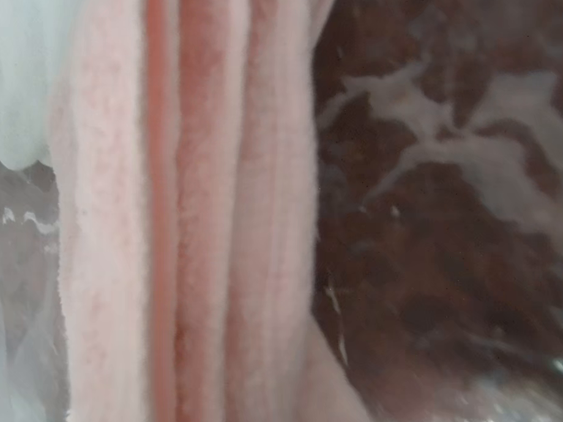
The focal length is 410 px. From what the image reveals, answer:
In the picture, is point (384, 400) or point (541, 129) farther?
point (384, 400)

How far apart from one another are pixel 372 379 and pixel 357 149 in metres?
0.068

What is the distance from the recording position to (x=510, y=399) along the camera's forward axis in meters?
0.110

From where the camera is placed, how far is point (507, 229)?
4.09 inches

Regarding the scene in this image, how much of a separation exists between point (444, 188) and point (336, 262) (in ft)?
0.129

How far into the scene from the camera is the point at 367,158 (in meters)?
0.122

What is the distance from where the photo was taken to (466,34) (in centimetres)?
10.1

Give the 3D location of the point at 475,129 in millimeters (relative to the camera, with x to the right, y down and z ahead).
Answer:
(43, -17, 104)

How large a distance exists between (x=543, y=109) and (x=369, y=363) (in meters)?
0.080

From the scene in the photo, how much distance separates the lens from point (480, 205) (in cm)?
10.6

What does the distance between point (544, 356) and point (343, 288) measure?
0.052 metres

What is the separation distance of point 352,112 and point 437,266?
1.78 inches

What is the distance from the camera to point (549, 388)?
0.104 meters

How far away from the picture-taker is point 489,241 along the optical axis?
0.349 feet

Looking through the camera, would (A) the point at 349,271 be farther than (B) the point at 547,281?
Yes

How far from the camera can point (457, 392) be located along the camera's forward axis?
11.8 centimetres

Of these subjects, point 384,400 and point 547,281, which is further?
point 384,400

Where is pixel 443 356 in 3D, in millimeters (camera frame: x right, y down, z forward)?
(43, 37, 119)

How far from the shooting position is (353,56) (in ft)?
0.389

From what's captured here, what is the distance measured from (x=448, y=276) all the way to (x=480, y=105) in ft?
0.131

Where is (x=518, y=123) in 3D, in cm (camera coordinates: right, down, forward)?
(5.0, -1.7, 9.9)
